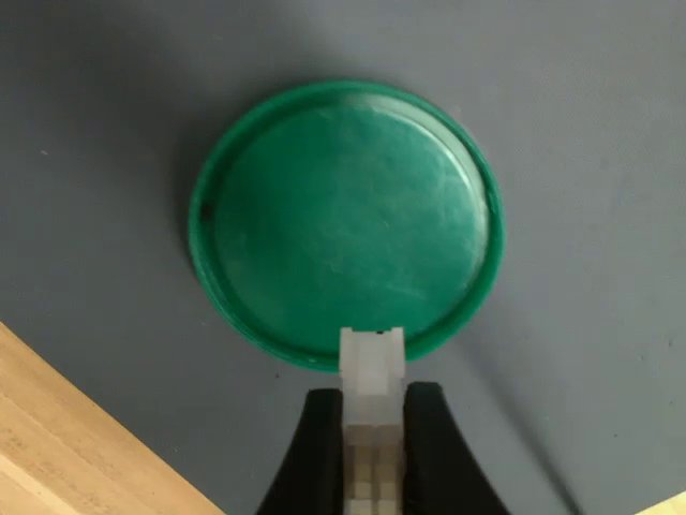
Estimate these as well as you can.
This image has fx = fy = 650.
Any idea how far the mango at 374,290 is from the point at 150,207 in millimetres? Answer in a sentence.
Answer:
I can't answer that: there isn't a mango in the photo.
I'm wondering how far the point at 226,384 is from the green lid at 345,218. Answer in millimetres. Tell me briefly.
Answer:
Around 71 mm.
